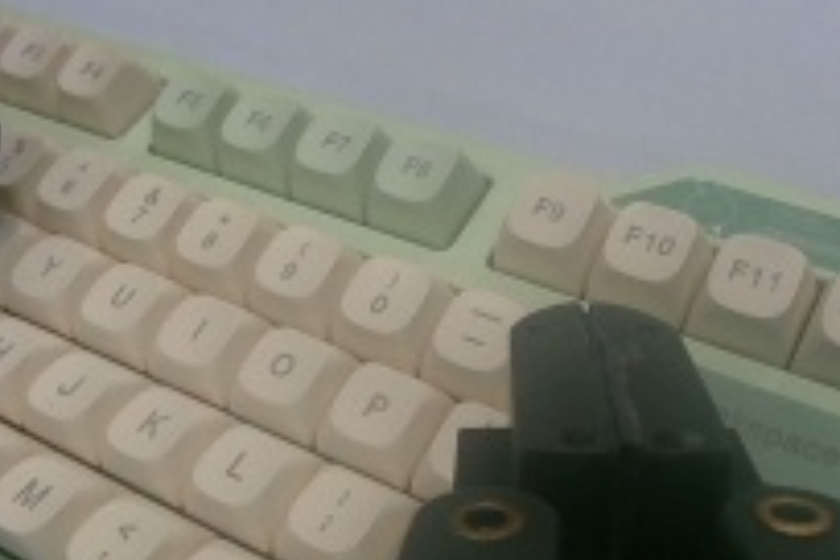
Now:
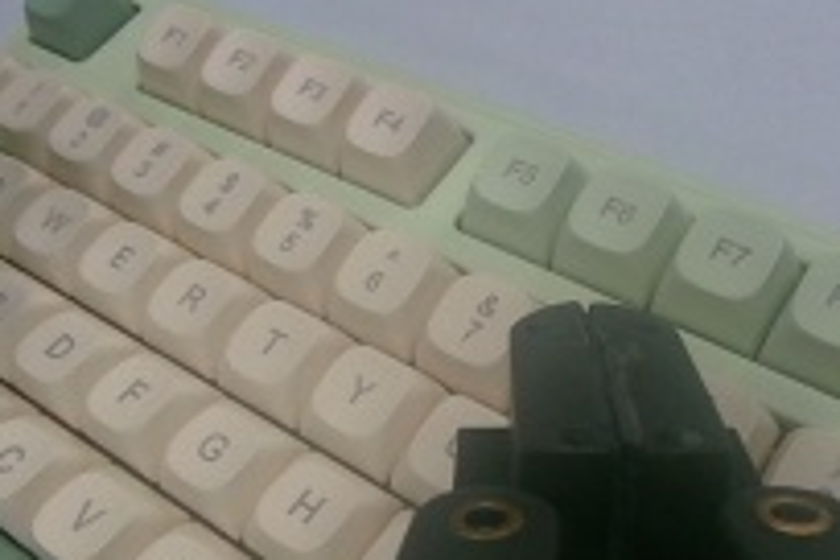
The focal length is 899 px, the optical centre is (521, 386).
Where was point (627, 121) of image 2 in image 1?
[339, 84]
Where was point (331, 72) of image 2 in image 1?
[48, 36]
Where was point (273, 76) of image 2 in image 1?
[3, 44]
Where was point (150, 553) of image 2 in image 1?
out of view
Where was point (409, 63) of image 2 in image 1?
[162, 50]
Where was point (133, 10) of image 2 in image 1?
out of view
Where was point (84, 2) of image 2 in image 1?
out of view
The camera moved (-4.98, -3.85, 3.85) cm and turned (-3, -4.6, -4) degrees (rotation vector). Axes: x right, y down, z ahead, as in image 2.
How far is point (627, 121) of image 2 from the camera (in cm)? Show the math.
Match in image 1: (339, 84)
Lens distortion: small
Corrected for the turn = (339, 84) rotated by (3, 4.6, 4) degrees = (433, 25)
Shift in x = 433 − 627 = -194 px
Pixels from centre = 433 − 521 = -88 px
Depth = (focal length × move right − pixels from centre × move ahead) / shift = (899 × (-4.98) − (-88) × 3.85) / (-194) = (-4477.02 − (-338.8)) / (-194) = -4138.22 / (-194) = 21.3 cm
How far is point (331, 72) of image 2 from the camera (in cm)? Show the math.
Match in image 1: (48, 36)
Lens distortion: small
Corrected for the turn = (48, 36) rotated by (3, 4.6, 4) degrees = (154, -35)
Shift in x = 154 − 331 = -177 px
Pixels from centre = 154 − 521 = -367 px
Depth = (focal length × move right − pixels from centre × move ahead) / shift = (899 × (-4.98) − (-367) × 3.85) / (-177) = (-4477.02 − (-1412.95)) / (-177) = -3064.07 / (-177) = 17.3 cm
